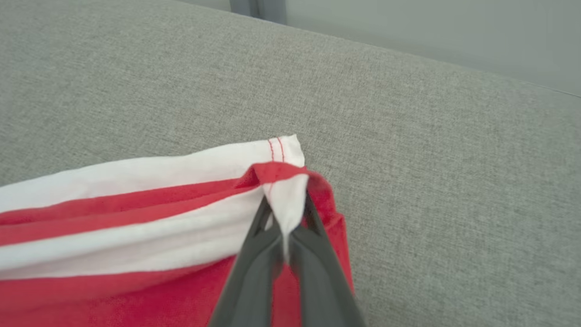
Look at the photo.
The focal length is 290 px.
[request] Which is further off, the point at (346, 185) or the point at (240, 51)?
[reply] Farther: the point at (240, 51)
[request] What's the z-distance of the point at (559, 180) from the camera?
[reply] Estimated at 6.3 inches.
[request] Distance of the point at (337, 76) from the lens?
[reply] Maybe 7.4 inches.
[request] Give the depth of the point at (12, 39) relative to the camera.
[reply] Estimated at 7.8 inches.
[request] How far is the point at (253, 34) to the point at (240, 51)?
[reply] roughly 0.8 inches
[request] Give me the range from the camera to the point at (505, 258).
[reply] Estimated at 5.5 inches.
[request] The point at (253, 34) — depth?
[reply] About 8.0 inches from the camera.
